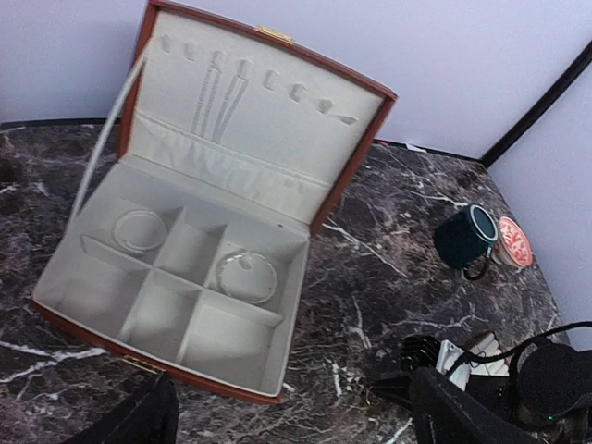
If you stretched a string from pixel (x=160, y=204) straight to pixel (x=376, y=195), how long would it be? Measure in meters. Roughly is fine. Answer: 0.34 m
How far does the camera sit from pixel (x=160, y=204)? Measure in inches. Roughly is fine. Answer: 13 in
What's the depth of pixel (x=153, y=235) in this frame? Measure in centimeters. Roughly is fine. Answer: 33 cm
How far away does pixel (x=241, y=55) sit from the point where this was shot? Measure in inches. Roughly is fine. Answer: 10 in
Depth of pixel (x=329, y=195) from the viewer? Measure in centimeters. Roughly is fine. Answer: 32 cm
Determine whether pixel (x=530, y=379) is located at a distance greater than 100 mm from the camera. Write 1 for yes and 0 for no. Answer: 1
